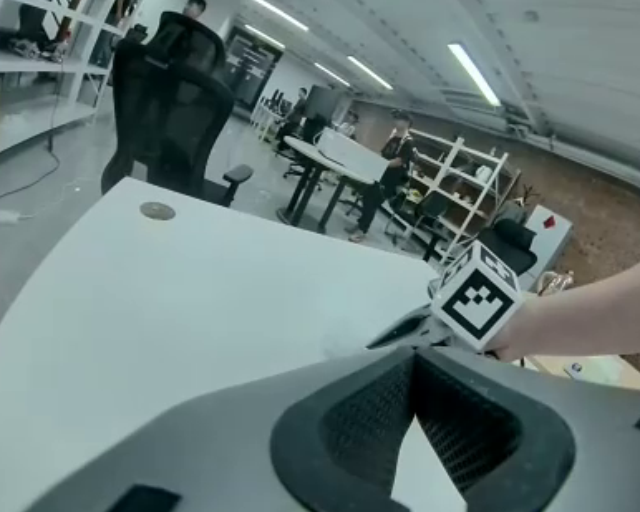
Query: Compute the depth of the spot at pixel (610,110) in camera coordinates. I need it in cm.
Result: 119.8 cm
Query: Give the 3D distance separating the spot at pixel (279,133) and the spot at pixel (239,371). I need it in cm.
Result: 574.5 cm
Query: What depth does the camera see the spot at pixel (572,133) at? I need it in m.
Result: 2.100 m
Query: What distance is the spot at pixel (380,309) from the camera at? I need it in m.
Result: 0.434 m
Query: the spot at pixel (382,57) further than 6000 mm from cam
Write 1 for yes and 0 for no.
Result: 0
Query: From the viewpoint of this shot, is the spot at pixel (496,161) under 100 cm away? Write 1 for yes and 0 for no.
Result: 0
